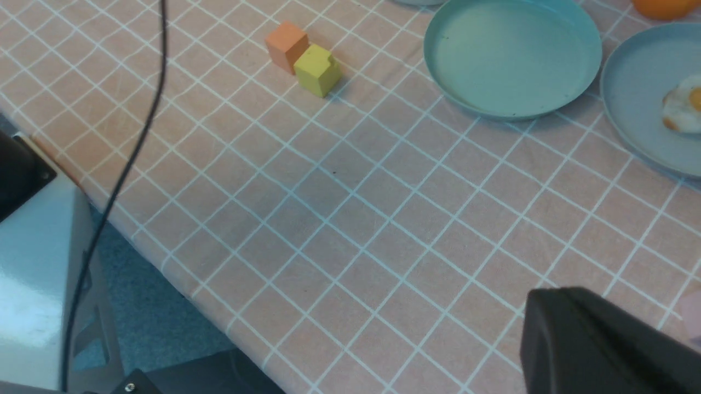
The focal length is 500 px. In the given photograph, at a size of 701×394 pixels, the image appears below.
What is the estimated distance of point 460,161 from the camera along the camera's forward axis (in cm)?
50.6

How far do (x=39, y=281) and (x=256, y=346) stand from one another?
0.784 ft

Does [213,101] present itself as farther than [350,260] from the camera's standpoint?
Yes

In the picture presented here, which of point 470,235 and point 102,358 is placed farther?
point 102,358

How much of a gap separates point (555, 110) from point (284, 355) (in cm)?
35.5

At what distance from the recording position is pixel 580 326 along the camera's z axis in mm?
93

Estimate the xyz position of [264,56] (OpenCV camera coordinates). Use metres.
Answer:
(-0.115, -0.179, 0.593)

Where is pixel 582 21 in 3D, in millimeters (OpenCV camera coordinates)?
(245, -204, 552)

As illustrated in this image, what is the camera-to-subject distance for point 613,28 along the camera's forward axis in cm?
56.1

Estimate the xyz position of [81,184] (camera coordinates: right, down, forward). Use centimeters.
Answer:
(-30.2, -2.3, 53.9)

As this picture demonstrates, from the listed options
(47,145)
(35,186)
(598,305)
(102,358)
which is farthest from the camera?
(102,358)

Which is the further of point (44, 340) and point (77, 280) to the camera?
point (77, 280)

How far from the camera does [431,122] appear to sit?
530 mm

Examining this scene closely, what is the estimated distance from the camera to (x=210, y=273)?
479 mm

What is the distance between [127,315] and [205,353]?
0.239 meters

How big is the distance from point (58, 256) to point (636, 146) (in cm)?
58.2

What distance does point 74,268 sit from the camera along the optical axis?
0.525 m

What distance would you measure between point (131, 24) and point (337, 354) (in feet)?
1.631

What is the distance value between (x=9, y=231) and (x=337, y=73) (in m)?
0.377

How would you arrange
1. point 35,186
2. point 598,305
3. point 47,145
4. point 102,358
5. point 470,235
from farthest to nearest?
1. point 102,358
2. point 47,145
3. point 35,186
4. point 470,235
5. point 598,305

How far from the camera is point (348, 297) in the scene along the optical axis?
45.5 cm

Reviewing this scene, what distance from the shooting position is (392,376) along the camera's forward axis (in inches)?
16.62

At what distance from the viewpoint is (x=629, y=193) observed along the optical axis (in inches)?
18.65
